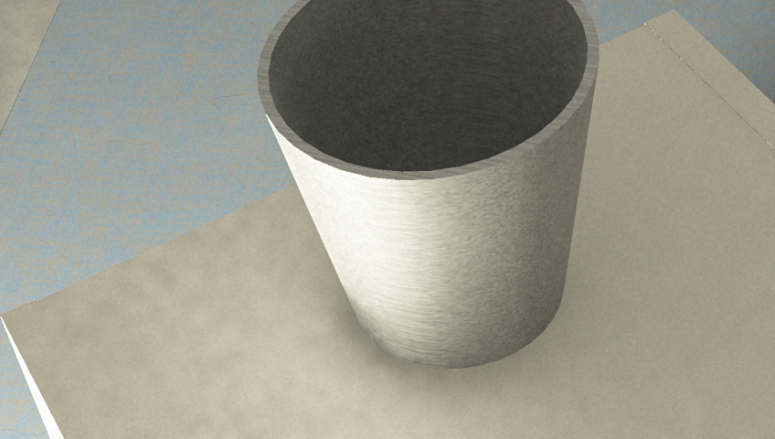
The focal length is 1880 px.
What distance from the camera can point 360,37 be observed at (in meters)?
0.53

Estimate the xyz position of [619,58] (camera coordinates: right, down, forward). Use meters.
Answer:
(0.076, -0.053, 0.618)

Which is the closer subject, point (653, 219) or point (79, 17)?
point (653, 219)

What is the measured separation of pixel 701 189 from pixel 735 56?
690mm

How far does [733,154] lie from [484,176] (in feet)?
0.47

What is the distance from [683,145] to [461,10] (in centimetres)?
9.8

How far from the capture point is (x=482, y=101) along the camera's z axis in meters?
0.55

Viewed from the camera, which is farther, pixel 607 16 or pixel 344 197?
pixel 607 16

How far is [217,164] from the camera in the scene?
1230mm

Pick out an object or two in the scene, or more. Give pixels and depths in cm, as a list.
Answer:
- cup (431, 109): 55.2 cm

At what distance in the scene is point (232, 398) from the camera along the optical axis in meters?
0.54

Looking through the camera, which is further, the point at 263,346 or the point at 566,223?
the point at 263,346

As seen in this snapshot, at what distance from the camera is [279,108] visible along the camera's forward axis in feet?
1.63

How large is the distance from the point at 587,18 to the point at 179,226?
725 millimetres

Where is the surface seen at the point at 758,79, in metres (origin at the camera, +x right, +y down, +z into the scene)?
(0.242, -0.092, 1.225)

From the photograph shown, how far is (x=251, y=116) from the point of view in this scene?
4.126 ft

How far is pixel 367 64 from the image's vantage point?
1.763 ft

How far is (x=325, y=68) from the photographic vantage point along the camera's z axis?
52.7cm
